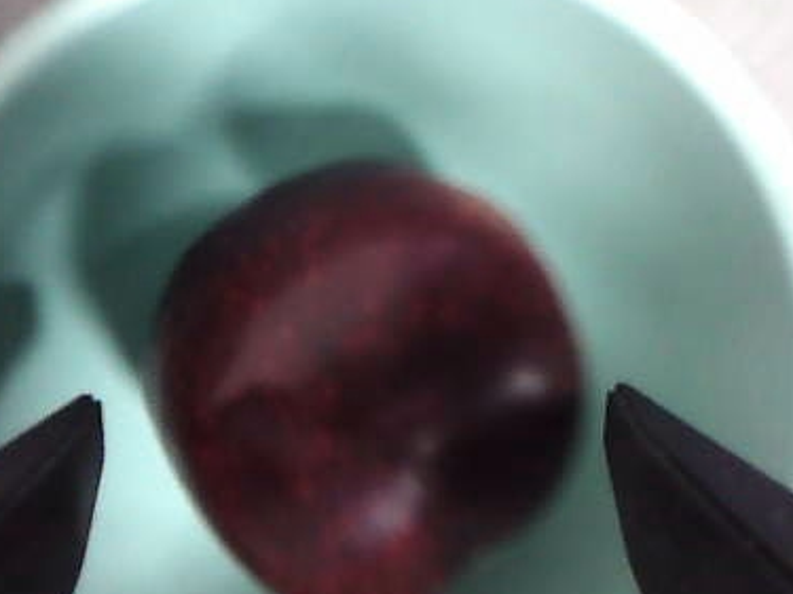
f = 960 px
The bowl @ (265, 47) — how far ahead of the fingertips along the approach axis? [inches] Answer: 1.4 inches ahead.
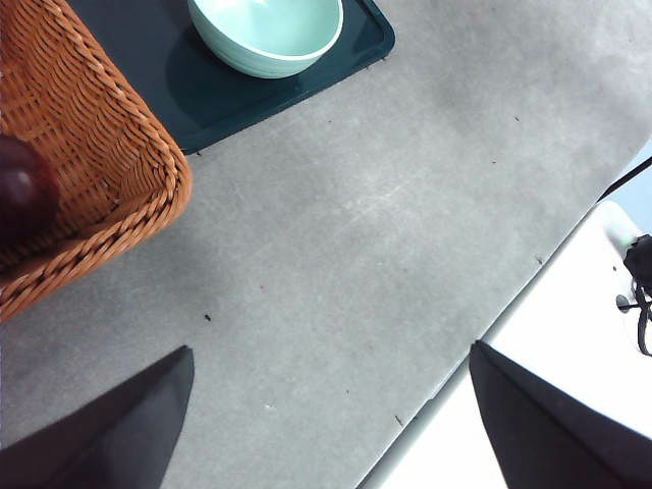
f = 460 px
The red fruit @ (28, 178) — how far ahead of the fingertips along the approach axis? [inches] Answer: 5.3 inches ahead.
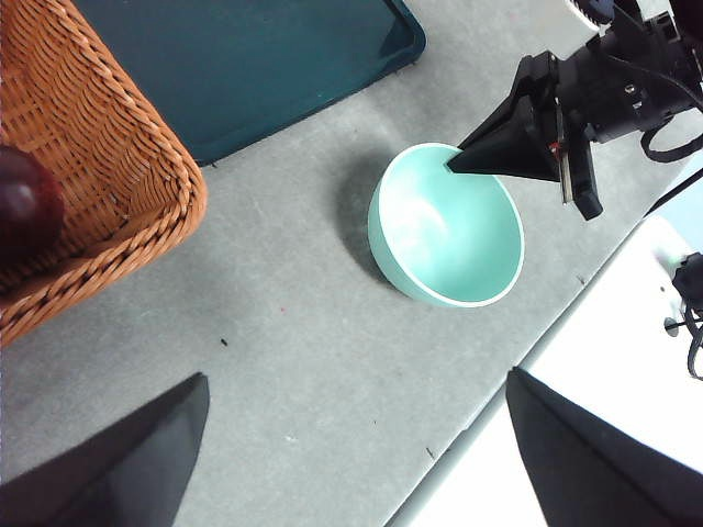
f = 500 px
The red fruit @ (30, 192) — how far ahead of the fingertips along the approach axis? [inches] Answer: 5.3 inches ahead.
